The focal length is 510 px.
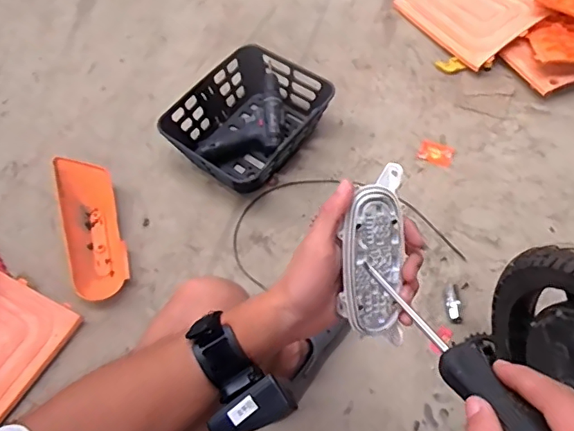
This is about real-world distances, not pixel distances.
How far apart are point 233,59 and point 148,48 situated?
1.037 feet

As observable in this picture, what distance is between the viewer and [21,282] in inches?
38.82

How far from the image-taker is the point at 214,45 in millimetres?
1304

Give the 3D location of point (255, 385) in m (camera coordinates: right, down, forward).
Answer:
(-0.025, 0.136, 0.409)

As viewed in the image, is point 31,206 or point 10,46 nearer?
point 31,206

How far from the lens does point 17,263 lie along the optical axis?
3.432 feet

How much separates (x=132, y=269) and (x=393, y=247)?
2.387 ft

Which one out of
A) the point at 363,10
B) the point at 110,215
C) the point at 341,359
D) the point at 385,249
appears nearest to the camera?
the point at 385,249

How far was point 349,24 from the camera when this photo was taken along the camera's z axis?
1.369 meters

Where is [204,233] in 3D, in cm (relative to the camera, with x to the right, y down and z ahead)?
(-17.1, 3.8, 105.9)

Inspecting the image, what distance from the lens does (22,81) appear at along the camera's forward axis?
1.338 meters

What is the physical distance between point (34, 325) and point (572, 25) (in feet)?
4.457

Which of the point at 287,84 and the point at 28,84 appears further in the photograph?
the point at 28,84

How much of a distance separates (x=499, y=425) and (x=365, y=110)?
1.015 m

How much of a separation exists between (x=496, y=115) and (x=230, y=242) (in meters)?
0.673

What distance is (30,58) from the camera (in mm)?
1381

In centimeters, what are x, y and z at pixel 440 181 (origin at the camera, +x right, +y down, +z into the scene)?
(33.4, -7.3, 111.0)

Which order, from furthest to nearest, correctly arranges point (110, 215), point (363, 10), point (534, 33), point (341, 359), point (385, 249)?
point (363, 10)
point (534, 33)
point (110, 215)
point (341, 359)
point (385, 249)

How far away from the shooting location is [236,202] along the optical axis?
108.9 centimetres

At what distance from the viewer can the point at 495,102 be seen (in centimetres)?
119.7

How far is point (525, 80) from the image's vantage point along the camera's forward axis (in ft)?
3.934

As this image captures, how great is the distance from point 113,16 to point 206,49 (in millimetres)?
327
